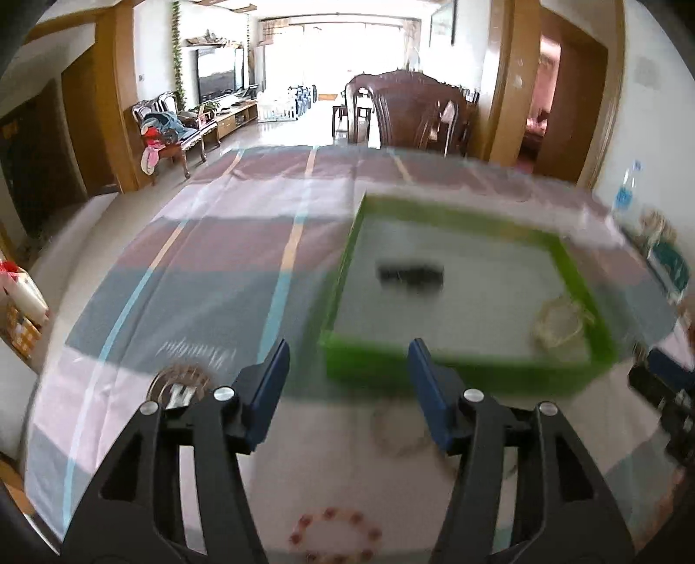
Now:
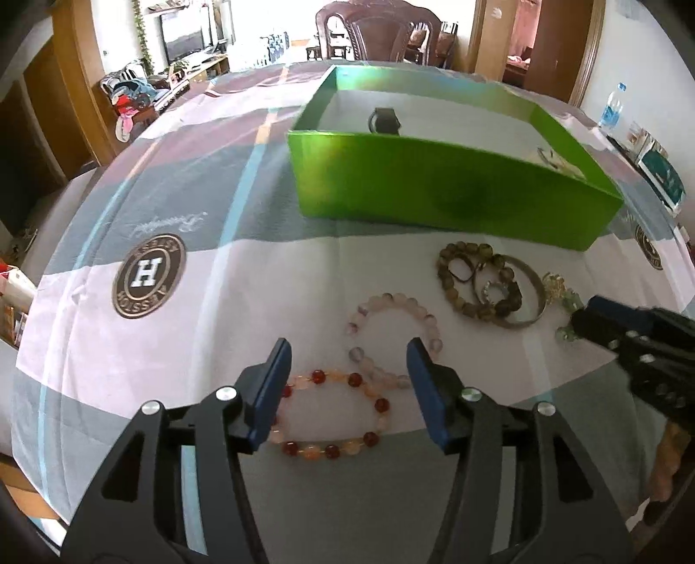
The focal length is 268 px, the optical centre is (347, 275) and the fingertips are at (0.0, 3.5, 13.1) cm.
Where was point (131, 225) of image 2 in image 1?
[161, 337]
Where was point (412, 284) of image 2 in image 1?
[417, 466]
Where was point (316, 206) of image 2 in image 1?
[342, 375]
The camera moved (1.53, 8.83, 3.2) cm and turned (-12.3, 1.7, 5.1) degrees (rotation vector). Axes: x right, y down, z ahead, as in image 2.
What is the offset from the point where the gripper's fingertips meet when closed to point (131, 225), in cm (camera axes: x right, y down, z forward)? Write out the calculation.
In image 1: (161, 337)
Lens distortion: too large to triangulate
Estimated depth ≈ 20.4 cm
Right of the camera ≈ -22.1 cm
Down from the camera ≈ -5.1 cm
From the fingertips = (right, down, depth) − fingertips = (-22.1, -5.1, 20.4) − (0.0, 3.5, 13.1) = (-22.1, -8.6, 7.3) cm
Between the fingers? no
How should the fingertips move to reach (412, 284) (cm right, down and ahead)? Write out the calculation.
In image 1: (417, 466)
Lens distortion: too large to triangulate
Estimated depth ≈ 16.8 cm
Right of the camera = (x − centre x) × depth ÷ focal length = (412 − 347) × 16.8 ÷ 268 = 4.1 cm
Down from the camera = (y − centre y) × depth ÷ focal length = (284 − 275) × 16.8 ÷ 268 = 0.6 cm
From the fingertips = (right, down, depth) − fingertips = (4.1, 0.6, 16.8) − (0.0, 3.5, 13.1) = (4.1, -2.9, 3.7) cm
Between the fingers? no
